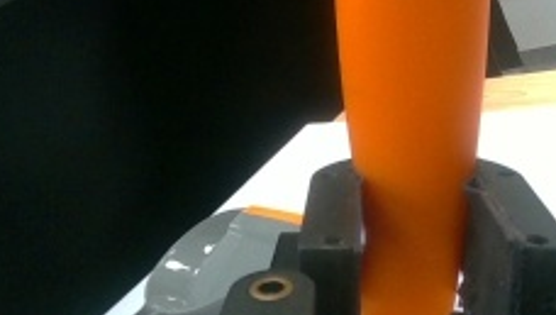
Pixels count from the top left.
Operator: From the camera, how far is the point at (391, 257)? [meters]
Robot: 0.095m
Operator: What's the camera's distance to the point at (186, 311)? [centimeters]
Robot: 43.9cm
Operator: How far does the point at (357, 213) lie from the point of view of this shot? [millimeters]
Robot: 84mm
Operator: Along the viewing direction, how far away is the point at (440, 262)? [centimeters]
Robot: 9.5cm
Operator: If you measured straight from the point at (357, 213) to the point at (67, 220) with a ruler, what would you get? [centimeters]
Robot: 90.1cm
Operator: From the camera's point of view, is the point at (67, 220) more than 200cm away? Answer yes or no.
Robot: no
